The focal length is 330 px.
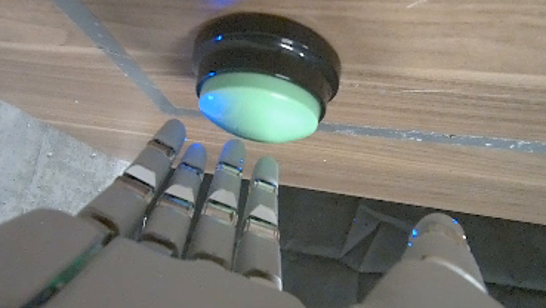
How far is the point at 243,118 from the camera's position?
0.589ft

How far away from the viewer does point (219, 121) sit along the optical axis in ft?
0.617

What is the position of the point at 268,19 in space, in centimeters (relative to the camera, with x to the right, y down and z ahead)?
(-0.3, -5.6, 15.7)

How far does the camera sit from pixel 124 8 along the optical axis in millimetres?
166

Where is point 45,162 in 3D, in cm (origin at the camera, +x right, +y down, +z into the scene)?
(-31.8, 1.0, 42.3)

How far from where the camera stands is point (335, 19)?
0.155 metres

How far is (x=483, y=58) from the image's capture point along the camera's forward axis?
0.166m

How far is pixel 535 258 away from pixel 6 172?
688mm

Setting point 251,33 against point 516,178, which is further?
point 516,178

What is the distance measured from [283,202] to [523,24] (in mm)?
425

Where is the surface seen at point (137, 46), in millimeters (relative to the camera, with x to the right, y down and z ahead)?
(-84, -60, 198)

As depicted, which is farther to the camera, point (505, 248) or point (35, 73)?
point (505, 248)

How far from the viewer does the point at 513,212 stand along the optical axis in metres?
0.431

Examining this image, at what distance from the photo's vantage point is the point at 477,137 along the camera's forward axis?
0.247 m

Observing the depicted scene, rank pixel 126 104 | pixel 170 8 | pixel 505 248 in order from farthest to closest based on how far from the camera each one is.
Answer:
pixel 505 248
pixel 126 104
pixel 170 8

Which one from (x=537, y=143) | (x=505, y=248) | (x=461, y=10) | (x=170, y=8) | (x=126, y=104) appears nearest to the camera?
(x=461, y=10)

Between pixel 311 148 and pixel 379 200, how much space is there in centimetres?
23.9

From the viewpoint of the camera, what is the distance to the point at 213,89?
0.546 ft

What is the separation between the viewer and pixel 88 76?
0.825 feet

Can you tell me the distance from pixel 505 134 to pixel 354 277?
314 mm

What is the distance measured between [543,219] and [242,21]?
46.6 cm

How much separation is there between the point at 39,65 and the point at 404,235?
1.594ft

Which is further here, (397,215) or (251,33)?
(397,215)
